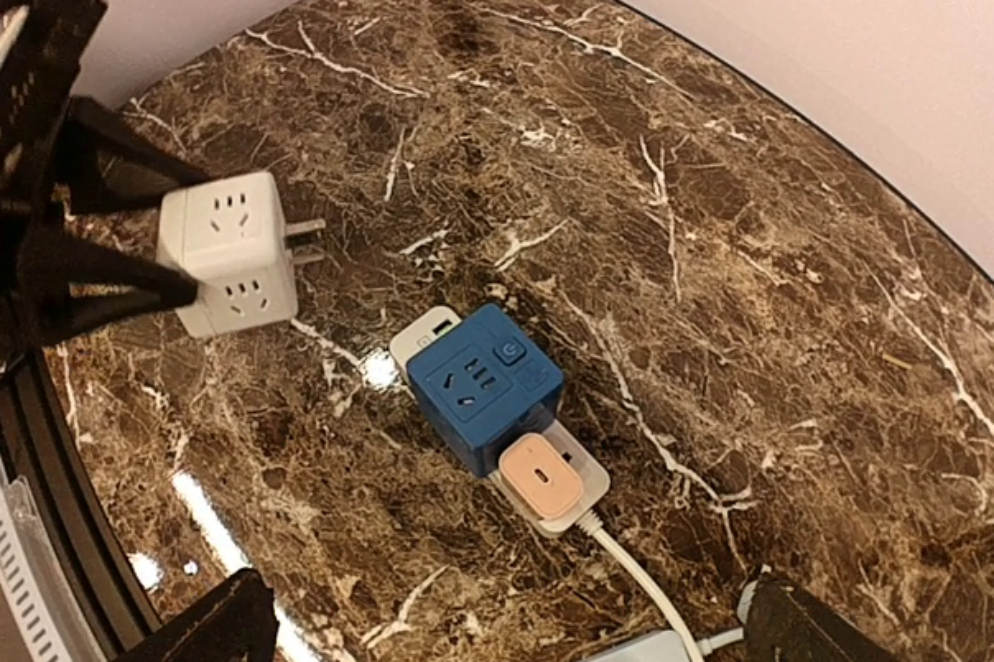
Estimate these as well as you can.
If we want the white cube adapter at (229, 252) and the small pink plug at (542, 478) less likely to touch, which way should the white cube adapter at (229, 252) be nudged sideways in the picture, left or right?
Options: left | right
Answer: left
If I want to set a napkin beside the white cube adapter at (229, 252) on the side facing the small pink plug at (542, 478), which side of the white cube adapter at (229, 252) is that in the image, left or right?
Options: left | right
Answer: right
